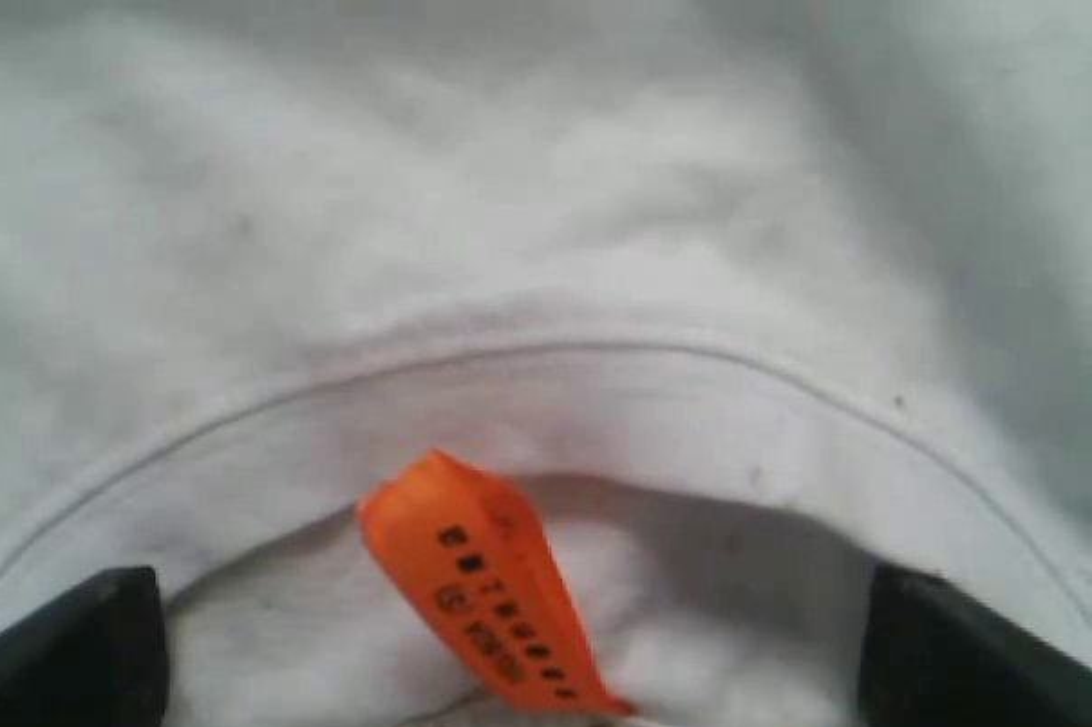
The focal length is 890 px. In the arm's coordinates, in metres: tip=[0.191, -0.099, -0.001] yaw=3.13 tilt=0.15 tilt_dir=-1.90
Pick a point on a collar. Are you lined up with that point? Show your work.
Collar: at (534, 391)
Spot straight below the gripper: (522, 631)
Gap right in the image ≈ 0.001 m
Gap up in the image ≈ 0.033 m
Image right, in the arm's axes = (cos(yaw), sin(yaw)) = (cos(3.13), sin(3.13)) = (-1.000, 0.012)
Image up, in the arm's axes = (-sin(yaw), cos(yaw)) = (-0.012, -1.000)
Move = gap right × image right + gap up × image up = 0.001 × (-1.000, 0.012) + 0.033 × (-0.012, -1.000) = (-0.001, -0.033) m
New position = tip + move = (0.191, -0.099) + (-0.001, -0.033) = (0.190, -0.132) m
Distance to move = √((-0.001)² + (-0.033)²) = 0.033 m
Lined up (within 0.02 m)? 0.033 ≥ 0.02, so no
